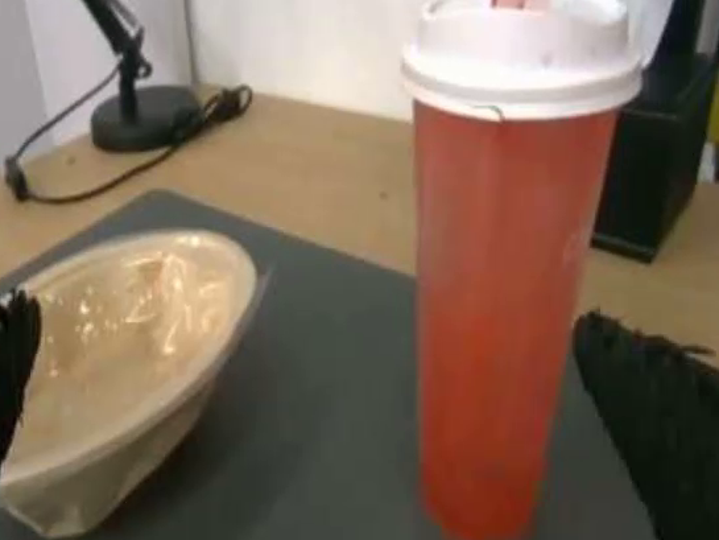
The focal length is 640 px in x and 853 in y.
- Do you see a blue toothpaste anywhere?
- no
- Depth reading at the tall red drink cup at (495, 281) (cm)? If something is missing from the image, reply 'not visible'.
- 26.4 cm
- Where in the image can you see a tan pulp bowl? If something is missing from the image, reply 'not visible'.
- (127, 337)
